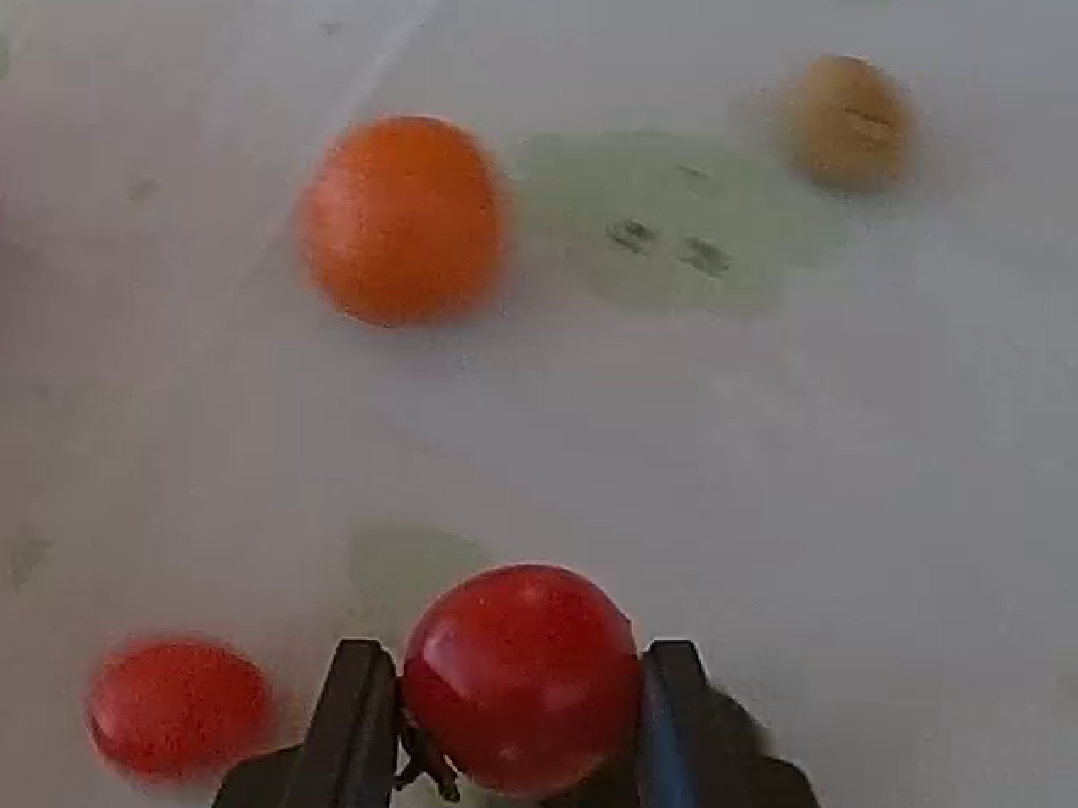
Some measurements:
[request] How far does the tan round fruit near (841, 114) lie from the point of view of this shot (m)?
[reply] 0.190 meters.
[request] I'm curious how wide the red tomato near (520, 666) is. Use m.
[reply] 0.024 meters.
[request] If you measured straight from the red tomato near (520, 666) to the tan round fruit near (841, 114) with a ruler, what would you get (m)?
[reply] 0.134 meters.
